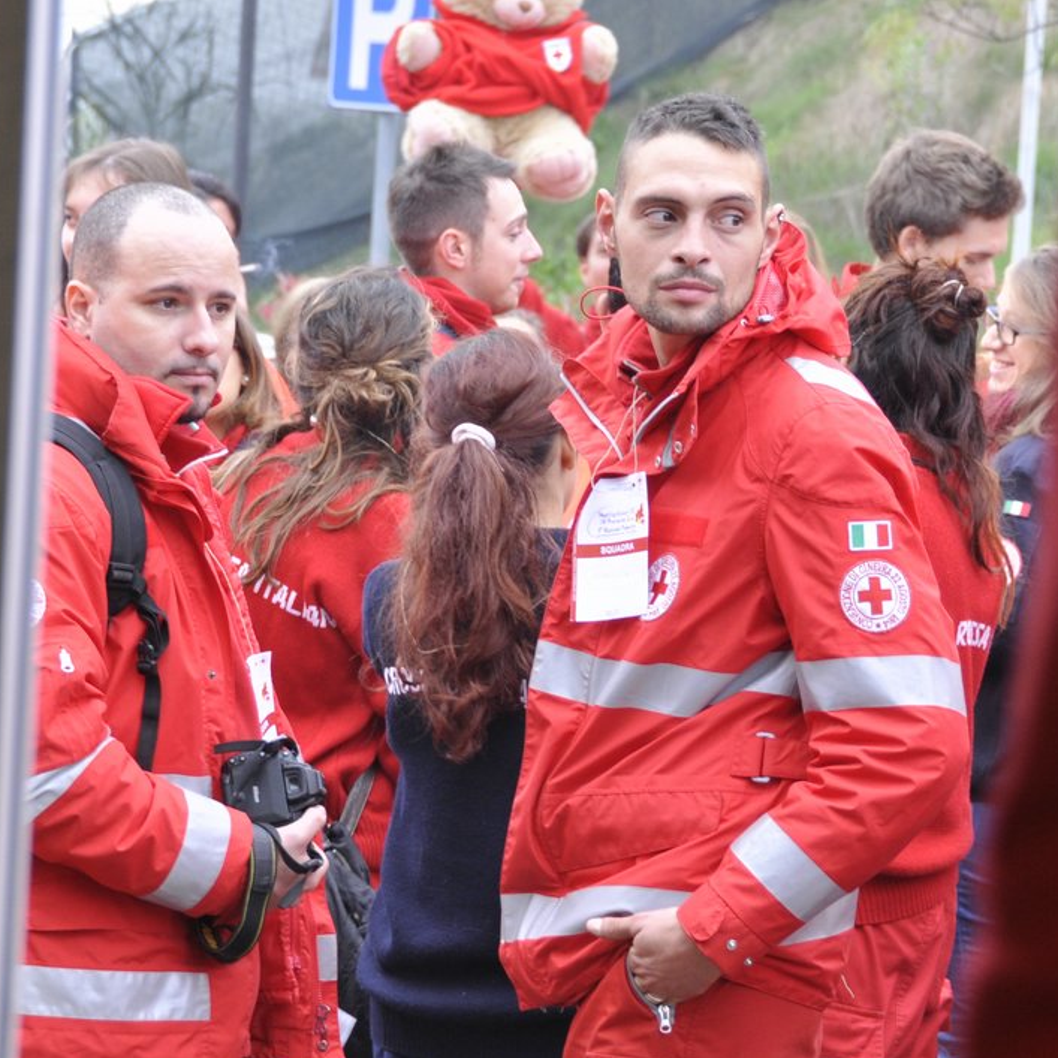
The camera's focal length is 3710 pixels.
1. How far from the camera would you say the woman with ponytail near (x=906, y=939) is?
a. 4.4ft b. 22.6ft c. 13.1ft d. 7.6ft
c
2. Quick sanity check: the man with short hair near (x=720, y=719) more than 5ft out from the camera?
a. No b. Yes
b
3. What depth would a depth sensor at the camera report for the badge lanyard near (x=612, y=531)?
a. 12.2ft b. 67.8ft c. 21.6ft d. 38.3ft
a
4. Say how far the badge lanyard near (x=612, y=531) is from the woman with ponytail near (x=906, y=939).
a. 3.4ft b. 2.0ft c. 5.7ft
b
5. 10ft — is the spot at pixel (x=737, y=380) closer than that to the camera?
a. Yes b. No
b
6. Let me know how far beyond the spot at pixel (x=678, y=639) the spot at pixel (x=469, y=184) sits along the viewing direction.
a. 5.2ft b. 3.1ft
a
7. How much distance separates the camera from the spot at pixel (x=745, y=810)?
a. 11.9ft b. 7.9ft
a
